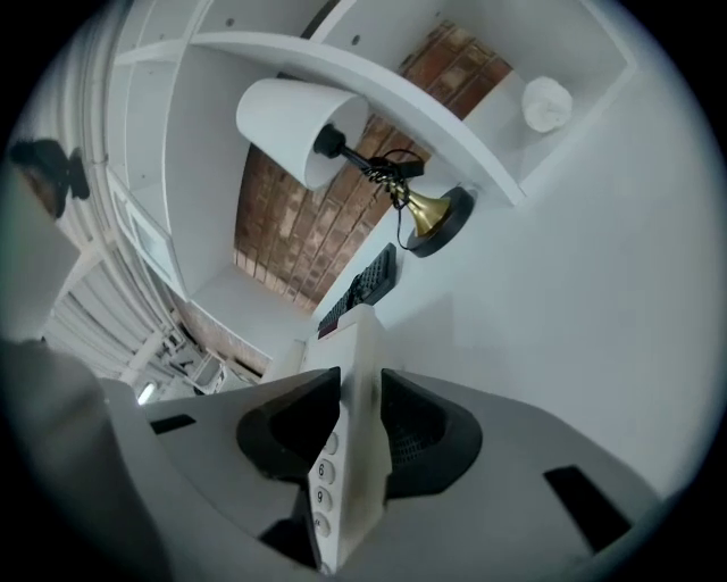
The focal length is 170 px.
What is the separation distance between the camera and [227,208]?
16.97 inches

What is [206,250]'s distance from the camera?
44.1 centimetres

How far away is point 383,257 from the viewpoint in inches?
13.63

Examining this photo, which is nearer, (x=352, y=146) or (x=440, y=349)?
(x=440, y=349)

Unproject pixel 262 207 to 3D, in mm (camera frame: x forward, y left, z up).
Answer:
(522, 361, 286)

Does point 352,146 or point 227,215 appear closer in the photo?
point 352,146

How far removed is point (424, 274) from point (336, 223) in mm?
369

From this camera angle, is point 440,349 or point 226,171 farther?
point 226,171

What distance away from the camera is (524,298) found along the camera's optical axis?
0.323 feet

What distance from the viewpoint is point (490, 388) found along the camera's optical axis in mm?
89

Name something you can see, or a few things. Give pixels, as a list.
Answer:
- keypad buttons (323, 479)

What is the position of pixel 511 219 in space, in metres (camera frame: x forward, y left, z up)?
(0.135, -0.148, 0.069)

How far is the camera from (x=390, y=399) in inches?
3.54

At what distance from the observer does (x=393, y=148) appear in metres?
0.344

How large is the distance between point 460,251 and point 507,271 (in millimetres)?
72

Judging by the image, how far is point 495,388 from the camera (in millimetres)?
86

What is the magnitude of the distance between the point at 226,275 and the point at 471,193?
2.699 ft

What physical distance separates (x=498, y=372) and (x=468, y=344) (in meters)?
0.034
